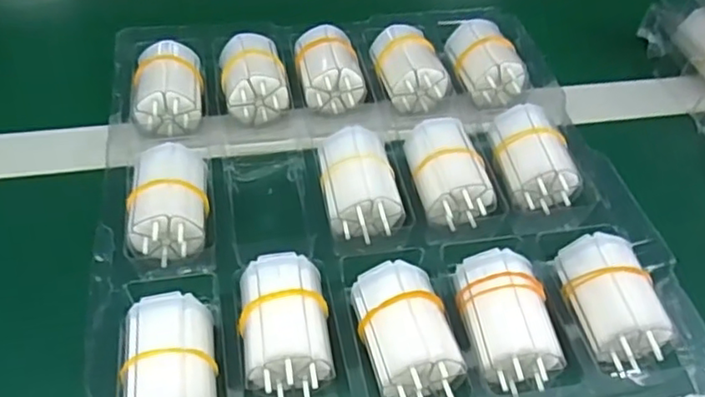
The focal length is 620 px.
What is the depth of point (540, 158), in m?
0.344
